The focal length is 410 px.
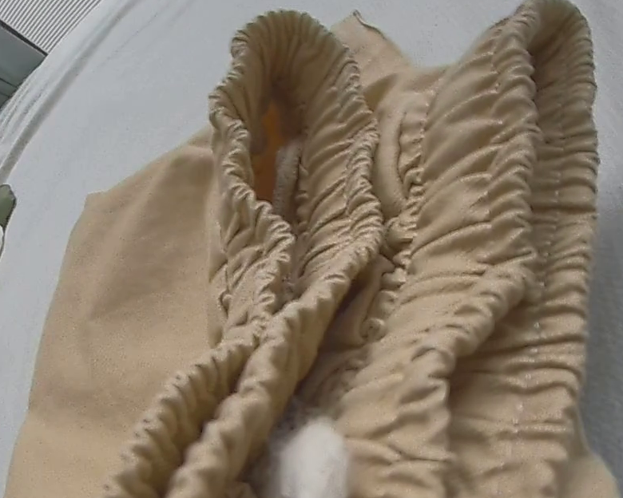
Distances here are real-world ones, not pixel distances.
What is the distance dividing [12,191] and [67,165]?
17.1cm

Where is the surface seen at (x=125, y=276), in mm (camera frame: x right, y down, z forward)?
(-73, 9, 154)

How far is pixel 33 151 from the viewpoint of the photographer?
1.654 ft

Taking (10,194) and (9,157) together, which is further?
(9,157)

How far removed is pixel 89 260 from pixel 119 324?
0.043 m

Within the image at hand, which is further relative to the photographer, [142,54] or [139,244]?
[142,54]

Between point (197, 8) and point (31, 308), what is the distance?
30.8cm

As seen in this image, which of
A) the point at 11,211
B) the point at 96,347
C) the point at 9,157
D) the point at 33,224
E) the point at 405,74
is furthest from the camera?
the point at 9,157

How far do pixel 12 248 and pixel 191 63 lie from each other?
0.905 ft

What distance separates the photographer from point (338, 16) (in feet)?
0.709

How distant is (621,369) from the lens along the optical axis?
81 mm

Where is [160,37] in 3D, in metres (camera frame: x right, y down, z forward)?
(-0.142, -0.216, 0.383)

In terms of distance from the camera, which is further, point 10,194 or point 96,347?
point 10,194

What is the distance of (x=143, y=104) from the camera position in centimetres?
31.8

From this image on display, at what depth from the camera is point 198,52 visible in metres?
0.305

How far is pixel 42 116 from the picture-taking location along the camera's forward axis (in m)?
0.556

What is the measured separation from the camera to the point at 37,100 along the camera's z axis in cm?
70.6

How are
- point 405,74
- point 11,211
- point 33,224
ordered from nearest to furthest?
point 405,74 → point 33,224 → point 11,211

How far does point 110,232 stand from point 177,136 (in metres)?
0.106

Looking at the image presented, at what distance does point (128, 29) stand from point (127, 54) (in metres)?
0.094

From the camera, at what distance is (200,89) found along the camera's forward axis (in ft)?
0.878

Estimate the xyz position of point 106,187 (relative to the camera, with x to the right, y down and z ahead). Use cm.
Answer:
(-15.0, -5.0, 28.6)

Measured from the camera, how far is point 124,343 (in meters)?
0.144
